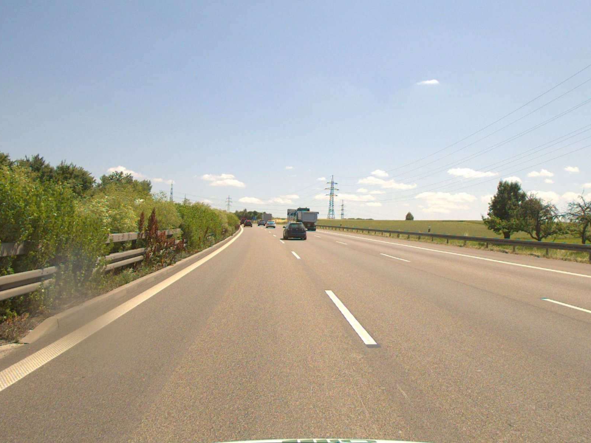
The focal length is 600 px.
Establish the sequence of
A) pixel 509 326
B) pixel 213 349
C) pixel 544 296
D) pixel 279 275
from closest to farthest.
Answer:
pixel 213 349 → pixel 509 326 → pixel 544 296 → pixel 279 275

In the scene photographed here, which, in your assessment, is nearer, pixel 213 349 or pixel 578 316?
pixel 213 349

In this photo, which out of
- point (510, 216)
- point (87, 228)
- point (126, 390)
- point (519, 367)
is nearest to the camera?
point (126, 390)

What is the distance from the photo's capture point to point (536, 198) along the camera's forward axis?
69.0 metres

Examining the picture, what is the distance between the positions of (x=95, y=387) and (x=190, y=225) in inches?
796

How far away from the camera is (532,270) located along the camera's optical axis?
63.5 feet

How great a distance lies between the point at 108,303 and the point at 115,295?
556 millimetres

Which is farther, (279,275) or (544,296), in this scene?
(279,275)

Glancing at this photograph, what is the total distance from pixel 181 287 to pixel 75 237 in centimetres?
372

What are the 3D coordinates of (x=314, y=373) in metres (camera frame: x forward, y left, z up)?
(6.01, -0.19, -1.46)

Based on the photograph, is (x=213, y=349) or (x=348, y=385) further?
(x=213, y=349)

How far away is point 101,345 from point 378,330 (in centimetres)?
369

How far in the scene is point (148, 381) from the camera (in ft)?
18.8

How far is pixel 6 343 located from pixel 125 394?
9.50 feet

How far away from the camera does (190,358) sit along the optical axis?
664 centimetres

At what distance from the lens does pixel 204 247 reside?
29.8 meters

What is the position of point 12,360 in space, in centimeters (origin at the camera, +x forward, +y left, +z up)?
(650, 308, -144)

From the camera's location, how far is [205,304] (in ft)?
35.9

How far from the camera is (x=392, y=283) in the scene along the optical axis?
14.7 metres

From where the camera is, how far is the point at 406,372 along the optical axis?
19.9 ft

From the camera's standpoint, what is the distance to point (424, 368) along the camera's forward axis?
6230 mm

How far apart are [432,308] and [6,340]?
674 cm

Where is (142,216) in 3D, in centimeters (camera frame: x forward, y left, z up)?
(1896, 487, 14)
